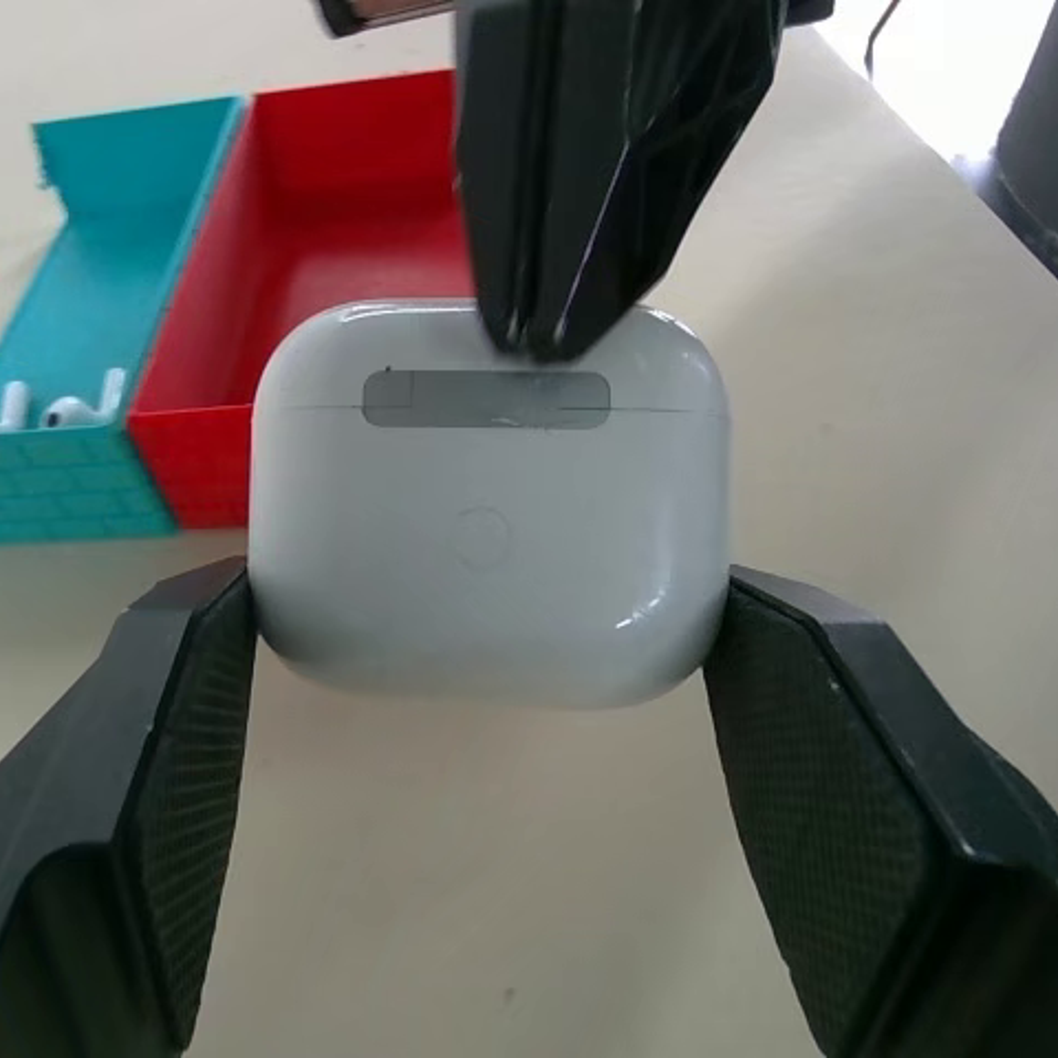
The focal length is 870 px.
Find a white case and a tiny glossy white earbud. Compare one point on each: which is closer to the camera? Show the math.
White case: at (477, 534), depth ~ 9.0 cm
Tiny glossy white earbud: at (16, 395), depth ~ 25.1 cm
Comparison: 9.0 < 25.1
Answer: white case
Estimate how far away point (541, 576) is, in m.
0.089
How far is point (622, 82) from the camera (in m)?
0.083
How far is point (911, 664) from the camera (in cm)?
7.1
